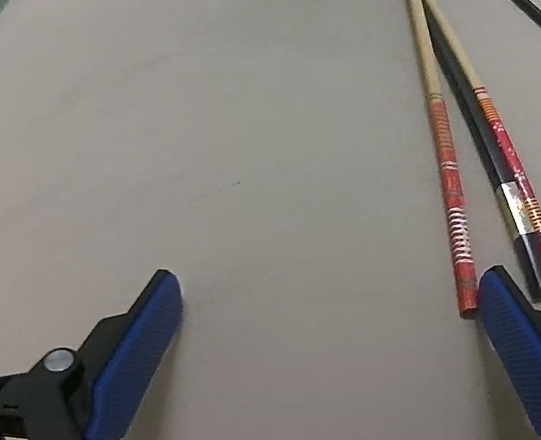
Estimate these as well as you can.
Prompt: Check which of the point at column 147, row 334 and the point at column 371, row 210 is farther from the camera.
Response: point at column 371, row 210

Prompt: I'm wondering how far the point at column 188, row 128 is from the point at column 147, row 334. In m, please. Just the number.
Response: 0.087

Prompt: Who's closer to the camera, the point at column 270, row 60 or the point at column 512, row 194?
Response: point at column 512, row 194

